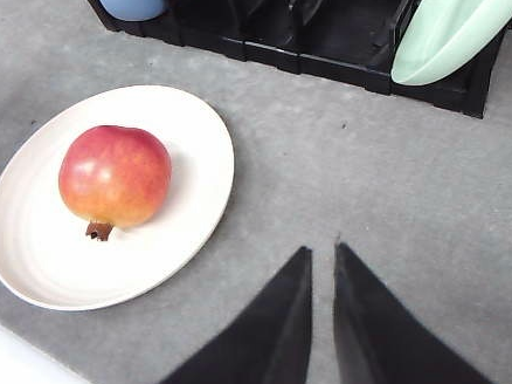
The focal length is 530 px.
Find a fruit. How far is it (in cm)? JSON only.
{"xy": [116, 170], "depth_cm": 37.2}
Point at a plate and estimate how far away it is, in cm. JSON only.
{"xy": [43, 255], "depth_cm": 40.8}
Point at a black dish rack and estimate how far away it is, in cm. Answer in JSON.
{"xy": [320, 24], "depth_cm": 51.4}
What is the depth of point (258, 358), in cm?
7.7
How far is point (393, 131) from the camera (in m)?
0.438
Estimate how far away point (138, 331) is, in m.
0.373
